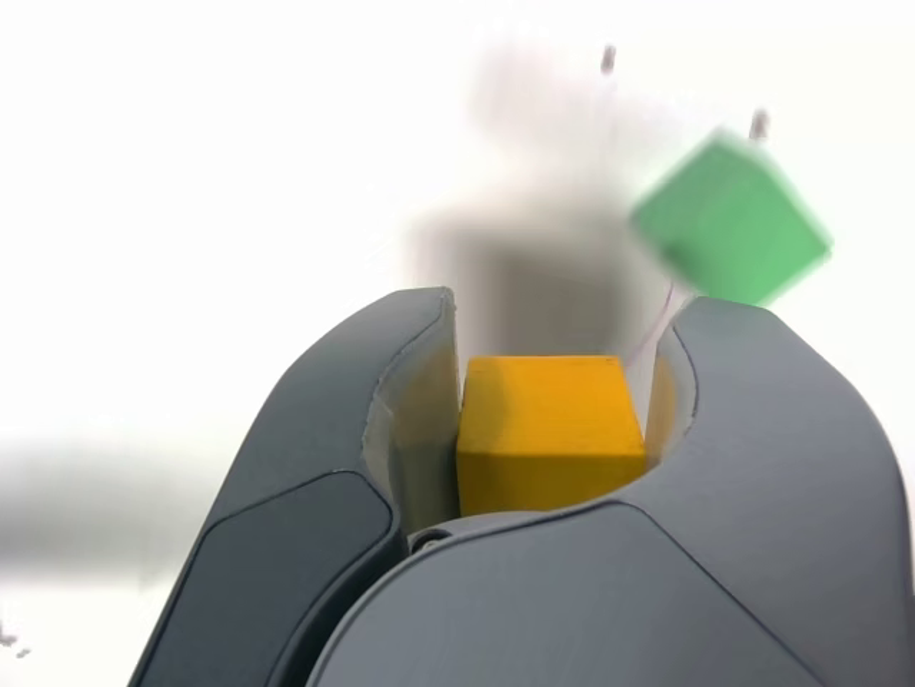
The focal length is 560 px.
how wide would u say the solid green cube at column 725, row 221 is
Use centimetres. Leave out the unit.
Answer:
5.4
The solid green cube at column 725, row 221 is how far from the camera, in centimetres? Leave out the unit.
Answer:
16.6
